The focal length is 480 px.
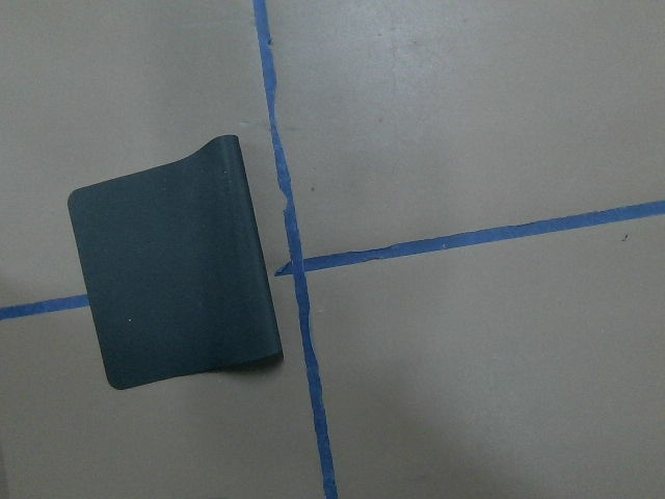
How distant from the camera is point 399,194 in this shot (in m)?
0.370

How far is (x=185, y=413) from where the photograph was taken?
0.380 m

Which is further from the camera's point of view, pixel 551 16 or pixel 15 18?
pixel 15 18

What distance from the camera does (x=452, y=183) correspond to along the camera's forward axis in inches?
14.45

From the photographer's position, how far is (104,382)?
0.387 meters

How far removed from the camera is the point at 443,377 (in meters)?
0.364

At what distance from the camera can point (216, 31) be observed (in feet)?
1.268

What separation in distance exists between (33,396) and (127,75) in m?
0.274

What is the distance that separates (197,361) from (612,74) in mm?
384

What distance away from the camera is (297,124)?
1.242 feet

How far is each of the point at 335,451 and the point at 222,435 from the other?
8.9 cm

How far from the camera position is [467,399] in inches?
14.23

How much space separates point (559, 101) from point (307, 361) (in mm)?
276

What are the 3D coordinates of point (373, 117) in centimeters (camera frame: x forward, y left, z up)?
(37.3, -3.1, 10.1)

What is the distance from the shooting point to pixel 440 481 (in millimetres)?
362

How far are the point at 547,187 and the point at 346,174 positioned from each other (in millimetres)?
151

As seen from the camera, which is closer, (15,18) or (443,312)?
(443,312)

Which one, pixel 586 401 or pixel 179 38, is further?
pixel 179 38

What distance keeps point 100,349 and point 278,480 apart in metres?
0.177

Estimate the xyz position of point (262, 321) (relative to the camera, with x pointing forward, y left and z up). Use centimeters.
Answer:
(36.0, 5.4, -5.5)

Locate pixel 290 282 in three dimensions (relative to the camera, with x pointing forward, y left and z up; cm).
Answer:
(37.6, 3.4, -2.7)
